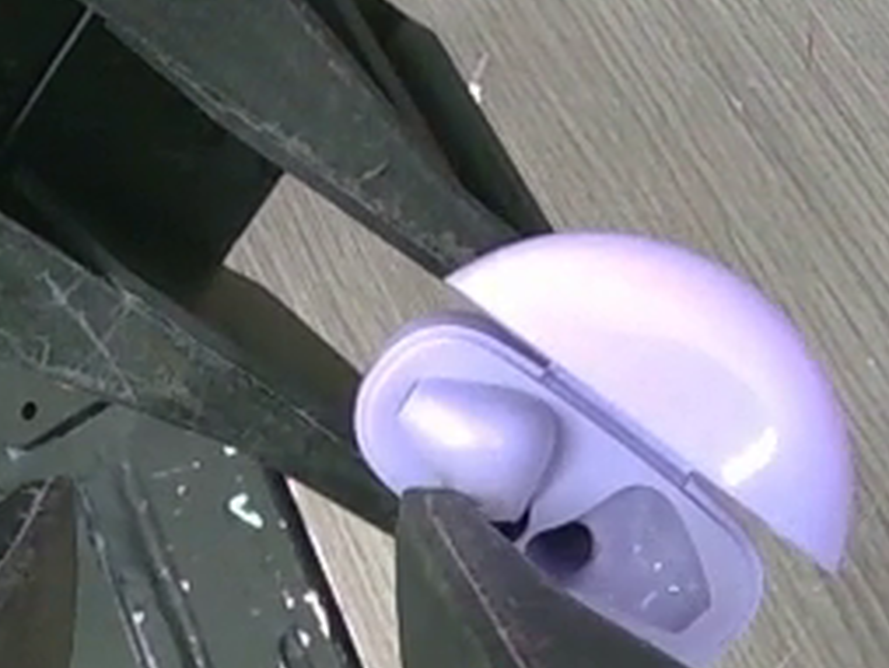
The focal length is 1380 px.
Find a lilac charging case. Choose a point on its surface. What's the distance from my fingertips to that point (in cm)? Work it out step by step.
Where the fingertips would meet: pixel (234, 512), depth ≈ 14.9 cm
Lilac charging case: pixel (628, 403), depth ≈ 12.9 cm
Forward = object depth − fingertip depth = 12.9 − 14.9 = -2.0 cm
Right of the fingertips ≈ 3.7 cm
Down from the fingertips ≈ -1.3 cm
Total distance = √(forward² + right² + down²) = √((-2.0)² + 3.7² + (-1.3)²) = 4.4 cm
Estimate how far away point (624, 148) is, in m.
0.38
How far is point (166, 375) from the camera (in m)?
0.16
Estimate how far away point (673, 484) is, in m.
0.14
